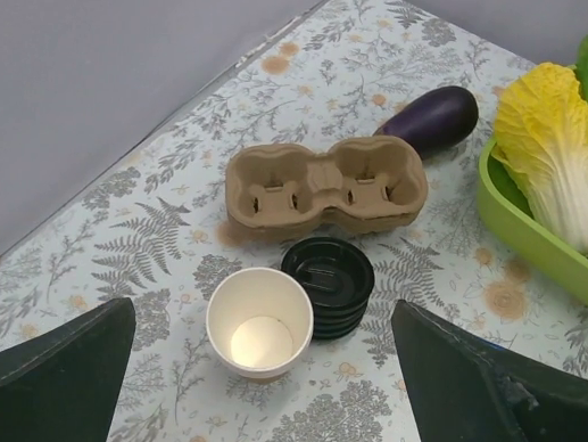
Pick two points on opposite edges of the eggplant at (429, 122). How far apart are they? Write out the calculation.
True span ≈ 7.1 cm
Opposite edges: (415, 99), (445, 149)
Apparent span = √((445 − 415)² + (149 − 99)²) = 58 px
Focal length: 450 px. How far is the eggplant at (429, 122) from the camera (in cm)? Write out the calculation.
Distance = focal length × true span ÷ apparent span = 450 × 7.1 ÷ 58 = 55.1 cm
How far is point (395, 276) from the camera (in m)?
0.503
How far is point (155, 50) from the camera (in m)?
0.552
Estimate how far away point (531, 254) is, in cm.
48.3
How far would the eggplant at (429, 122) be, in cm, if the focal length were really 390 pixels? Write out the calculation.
Distance = focal length × true span ÷ apparent span = 390 × 7.1 ÷ 58 = 47.7 cm
